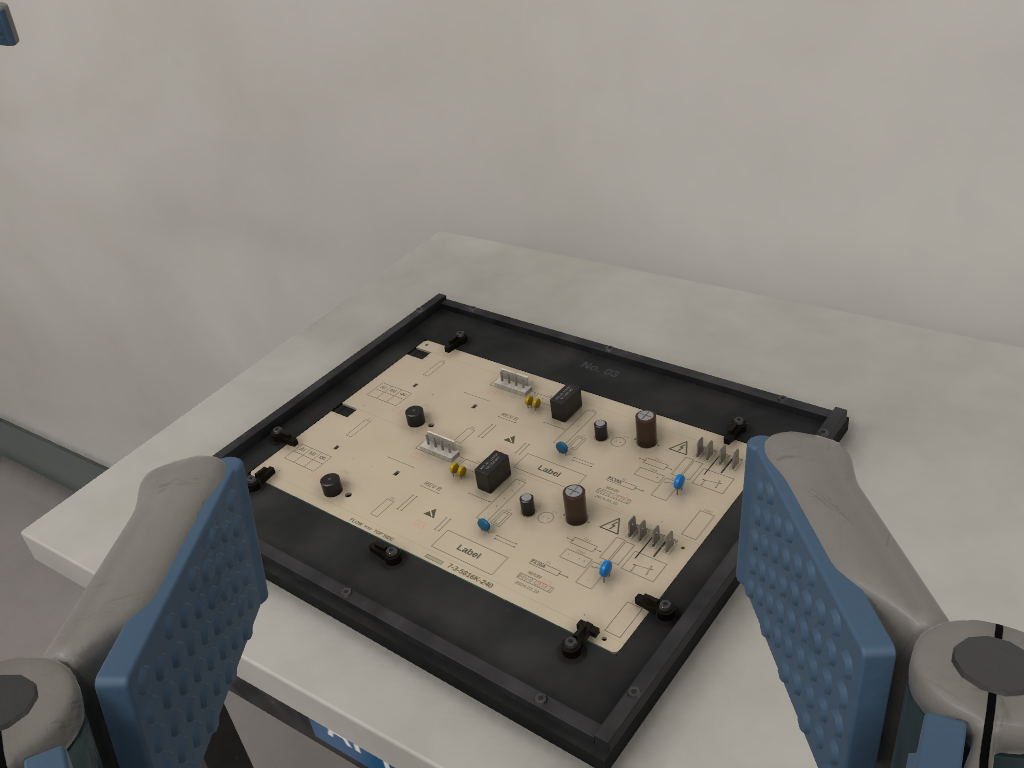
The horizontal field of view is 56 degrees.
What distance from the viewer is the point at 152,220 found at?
125.4cm

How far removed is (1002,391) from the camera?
0.604 metres

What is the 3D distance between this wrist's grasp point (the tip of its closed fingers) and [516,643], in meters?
0.357

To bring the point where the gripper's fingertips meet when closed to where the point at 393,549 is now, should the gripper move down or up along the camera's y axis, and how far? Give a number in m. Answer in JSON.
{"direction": "down", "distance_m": 0.067}

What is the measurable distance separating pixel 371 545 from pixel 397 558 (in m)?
0.020

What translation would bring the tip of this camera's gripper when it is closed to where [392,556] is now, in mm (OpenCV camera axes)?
(-63, 70, 393)

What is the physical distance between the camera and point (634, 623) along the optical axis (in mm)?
477

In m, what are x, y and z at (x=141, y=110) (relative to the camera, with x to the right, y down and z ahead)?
(-0.434, -0.321, 1.138)

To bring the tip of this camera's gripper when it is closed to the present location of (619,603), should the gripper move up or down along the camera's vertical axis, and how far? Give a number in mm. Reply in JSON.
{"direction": "down", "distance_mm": 87}

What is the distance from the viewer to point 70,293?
150.2cm

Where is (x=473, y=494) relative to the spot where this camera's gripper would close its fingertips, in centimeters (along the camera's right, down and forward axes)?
(-2.1, 4.2, 43.6)

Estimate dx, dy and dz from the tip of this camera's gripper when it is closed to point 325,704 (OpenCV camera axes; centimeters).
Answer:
(-8.9, 13.3, 33.8)

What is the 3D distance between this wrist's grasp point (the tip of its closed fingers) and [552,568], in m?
0.388

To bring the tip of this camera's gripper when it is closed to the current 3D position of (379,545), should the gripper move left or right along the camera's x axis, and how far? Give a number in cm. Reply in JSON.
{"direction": "left", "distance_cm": 7.1}

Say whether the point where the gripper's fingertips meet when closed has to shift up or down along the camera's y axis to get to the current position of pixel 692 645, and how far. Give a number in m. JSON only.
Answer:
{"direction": "down", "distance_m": 0.103}

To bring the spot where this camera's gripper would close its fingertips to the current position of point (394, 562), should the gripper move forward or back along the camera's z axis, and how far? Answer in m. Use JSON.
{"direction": "forward", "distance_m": 0.394}

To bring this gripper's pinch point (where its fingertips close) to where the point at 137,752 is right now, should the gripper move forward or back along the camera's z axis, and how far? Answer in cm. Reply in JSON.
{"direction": "back", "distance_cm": 3.2}

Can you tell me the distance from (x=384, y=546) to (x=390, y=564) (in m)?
0.010

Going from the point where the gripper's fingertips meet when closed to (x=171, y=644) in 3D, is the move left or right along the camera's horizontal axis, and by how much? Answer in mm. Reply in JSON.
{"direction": "left", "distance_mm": 37}
